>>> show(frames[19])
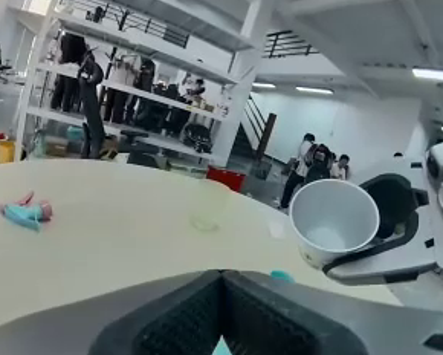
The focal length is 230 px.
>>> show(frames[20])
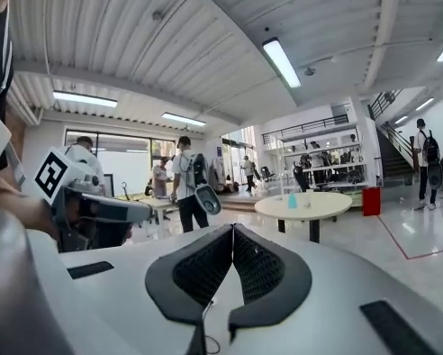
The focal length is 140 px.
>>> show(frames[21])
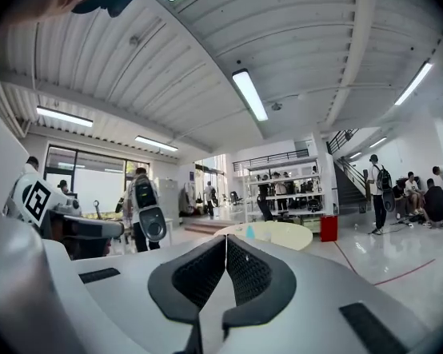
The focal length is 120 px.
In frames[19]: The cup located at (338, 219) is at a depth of 0.2 metres.
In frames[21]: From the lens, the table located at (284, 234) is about 1.0 metres away.
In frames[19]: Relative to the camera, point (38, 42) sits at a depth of 1.3 metres.
